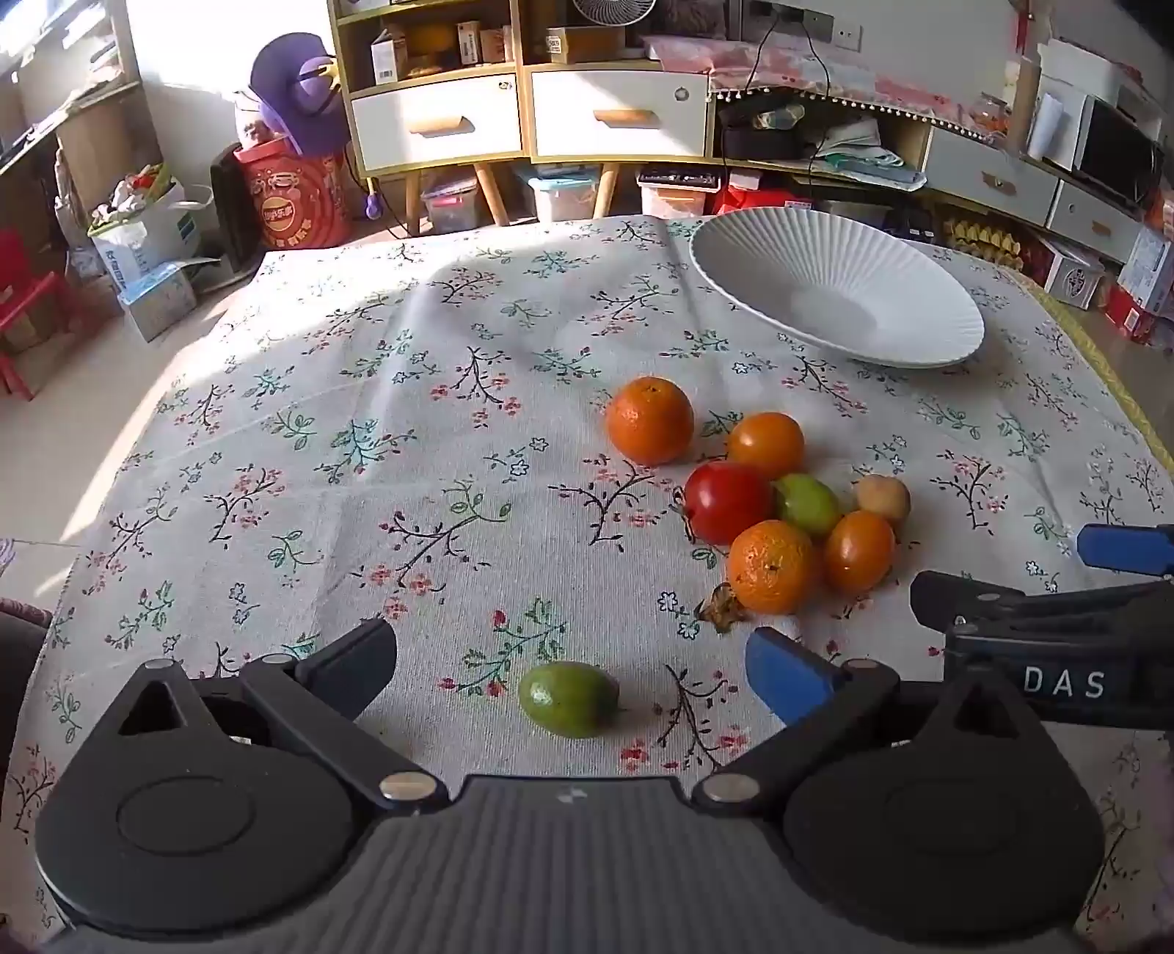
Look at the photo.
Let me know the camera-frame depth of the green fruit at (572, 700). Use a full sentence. The distance between the lens and the green fruit at (572, 700) is 17.2 centimeters.
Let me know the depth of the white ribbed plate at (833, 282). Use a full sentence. The distance between the lens and the white ribbed plate at (833, 282) is 35.6 centimeters.
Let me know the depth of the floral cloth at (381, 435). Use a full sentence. The distance between the lens and the floral cloth at (381, 435) is 28.3 centimeters.
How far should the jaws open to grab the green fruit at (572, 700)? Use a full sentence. The span of the green fruit at (572, 700) from edge to edge is 3.4 centimeters.
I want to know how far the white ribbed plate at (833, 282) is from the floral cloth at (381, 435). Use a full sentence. The distance separating the white ribbed plate at (833, 282) and the floral cloth at (381, 435) is roughly 33.7 centimeters.
